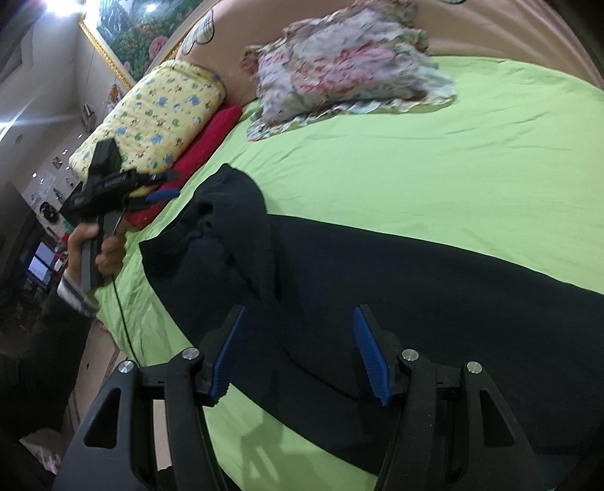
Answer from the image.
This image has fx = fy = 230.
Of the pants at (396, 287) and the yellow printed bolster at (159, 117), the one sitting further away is the yellow printed bolster.
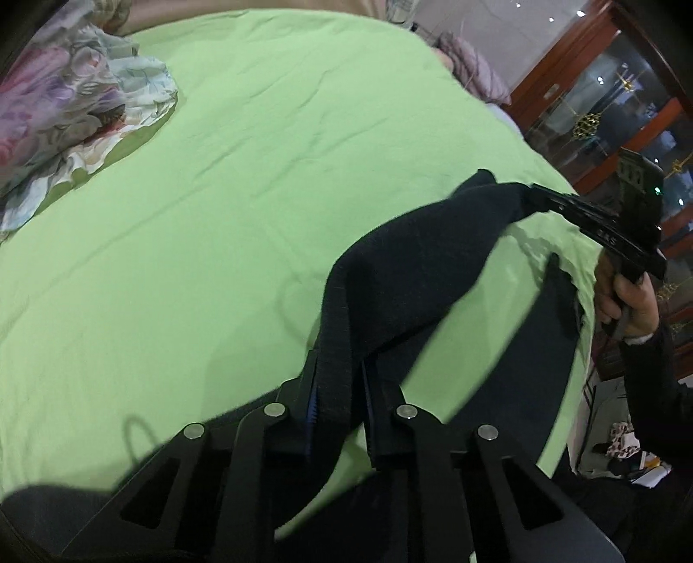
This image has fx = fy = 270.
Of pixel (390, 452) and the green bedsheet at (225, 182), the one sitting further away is the green bedsheet at (225, 182).
